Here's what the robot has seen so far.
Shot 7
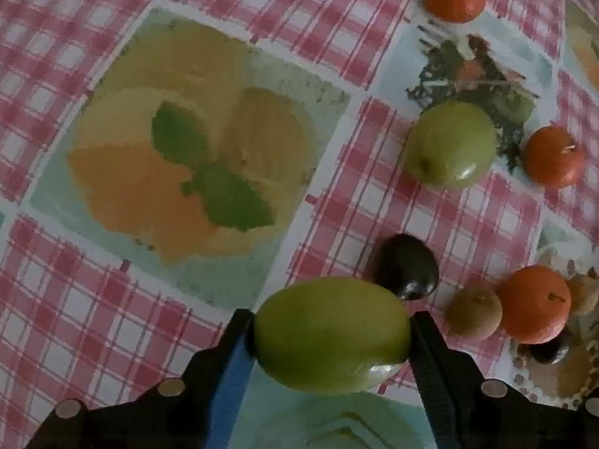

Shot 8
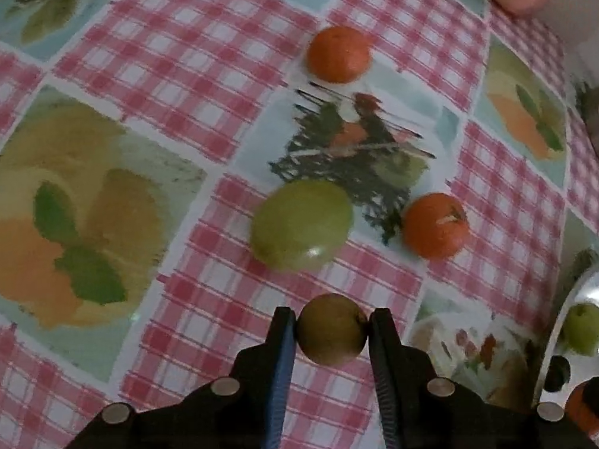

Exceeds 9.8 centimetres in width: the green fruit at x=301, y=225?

Nope

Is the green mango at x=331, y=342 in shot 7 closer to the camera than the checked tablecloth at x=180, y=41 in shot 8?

Yep

